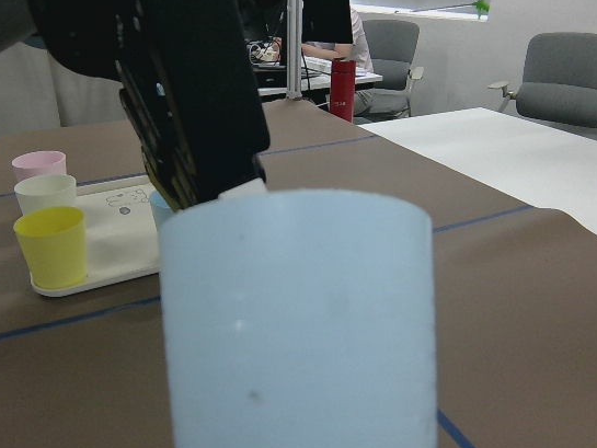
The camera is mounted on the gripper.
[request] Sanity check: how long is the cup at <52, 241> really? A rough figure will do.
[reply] 10 centimeters
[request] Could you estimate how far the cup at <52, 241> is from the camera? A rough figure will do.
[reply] 55 centimeters
